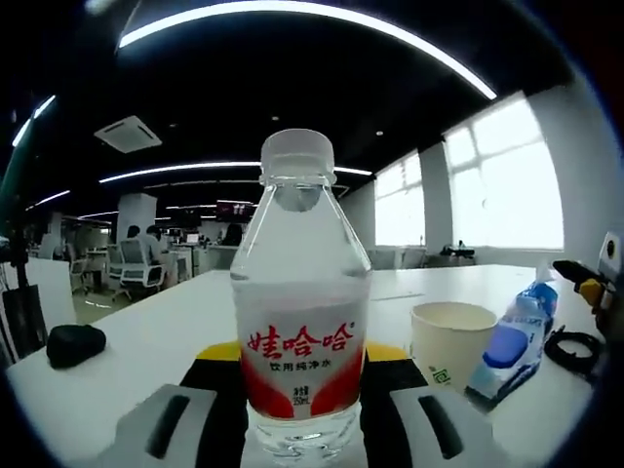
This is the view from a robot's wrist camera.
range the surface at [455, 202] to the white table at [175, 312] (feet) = 10.6
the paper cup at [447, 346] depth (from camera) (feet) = 0.3
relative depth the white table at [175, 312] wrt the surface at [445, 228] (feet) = -7.2
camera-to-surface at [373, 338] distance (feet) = 0.9
